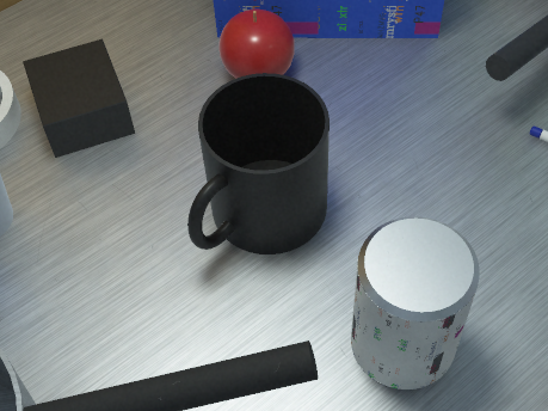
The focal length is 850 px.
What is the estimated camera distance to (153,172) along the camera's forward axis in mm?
697

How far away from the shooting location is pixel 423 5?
2.433ft

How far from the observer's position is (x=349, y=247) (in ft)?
2.131

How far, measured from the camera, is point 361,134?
28.05 inches

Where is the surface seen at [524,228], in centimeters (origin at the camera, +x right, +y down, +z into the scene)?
(19.4, 1.8, 65.4)

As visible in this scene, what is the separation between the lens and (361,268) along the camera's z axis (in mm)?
514

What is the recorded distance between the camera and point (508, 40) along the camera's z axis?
2.525 feet

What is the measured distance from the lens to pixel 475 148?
2.296ft

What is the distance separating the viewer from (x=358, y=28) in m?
0.766

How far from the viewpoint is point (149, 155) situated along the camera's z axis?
707 millimetres
